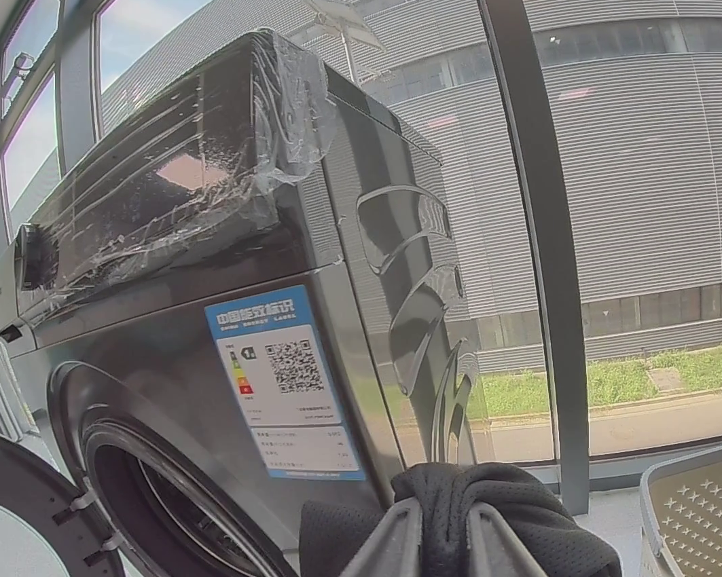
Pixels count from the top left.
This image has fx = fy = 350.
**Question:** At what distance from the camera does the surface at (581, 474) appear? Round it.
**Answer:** Approximately 25 inches.

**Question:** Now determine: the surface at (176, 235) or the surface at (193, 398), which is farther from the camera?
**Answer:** The surface at (193, 398).

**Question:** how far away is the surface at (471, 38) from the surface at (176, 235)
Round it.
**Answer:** Approximately 32 inches.

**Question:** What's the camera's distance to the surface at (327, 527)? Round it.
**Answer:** Approximately 4 inches.

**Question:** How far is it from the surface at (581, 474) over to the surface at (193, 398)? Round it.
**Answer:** Approximately 32 inches.

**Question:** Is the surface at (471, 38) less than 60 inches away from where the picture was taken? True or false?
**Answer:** True.

